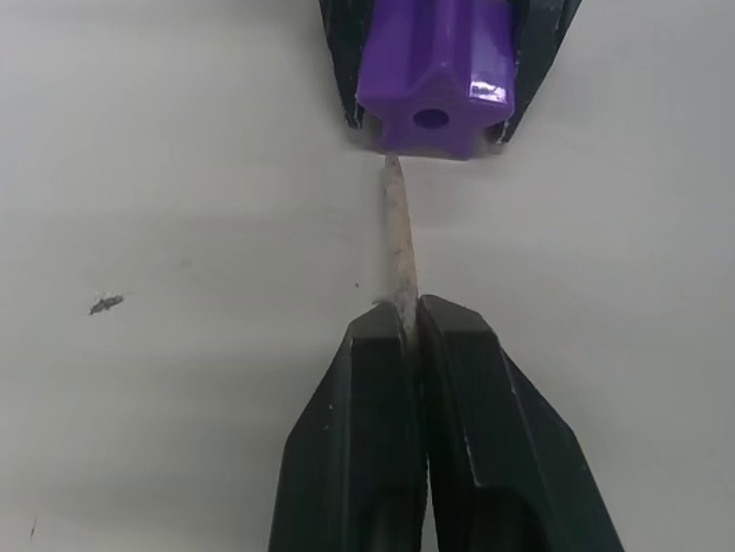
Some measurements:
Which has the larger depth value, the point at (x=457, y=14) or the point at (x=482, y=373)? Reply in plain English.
The point at (x=457, y=14) lies farther out.
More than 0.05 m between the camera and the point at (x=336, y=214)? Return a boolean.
True
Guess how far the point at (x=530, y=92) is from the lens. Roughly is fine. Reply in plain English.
I'd say 0.12 m.
